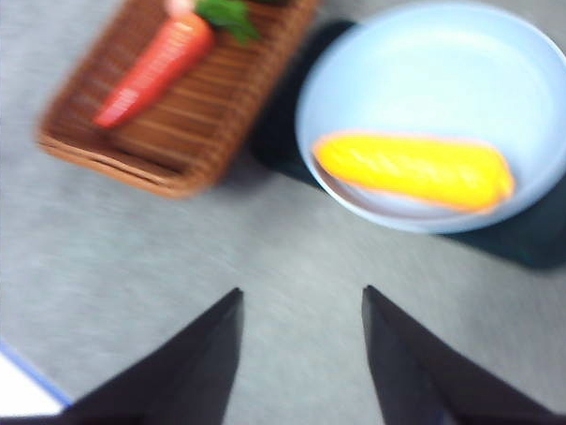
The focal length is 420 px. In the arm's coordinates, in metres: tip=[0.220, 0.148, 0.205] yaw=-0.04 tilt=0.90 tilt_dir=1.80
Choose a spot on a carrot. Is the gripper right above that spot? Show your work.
Carrot: pixel (154, 65)
Spot straight below the gripper: (388, 370)
Error right in the picture: about -0.184 m
Error up in the picture: about 0.260 m
Picture right, in the arm's axes = (cos(yaw), sin(yaw)) = (cos(-0.04), sin(-0.04)) = (0.999, -0.040)
Picture up, in the arm's axes = (-sin(yaw), cos(yaw)) = (0.040, 0.999)
Move = error right * picture right + error up * picture up = -0.184 * (0.999, -0.040) + 0.260 * (0.040, 0.999) = (-0.173, 0.267) m
Goal = tip + move = (0.220, 0.148) + (-0.173, 0.267) = (0.047, 0.415) m
Distance to move = sqrt((-0.173)^2 + 0.267^2) = 0.318 m
Lined up (within 0.02 m)? 0.318 >= 0.02, so no
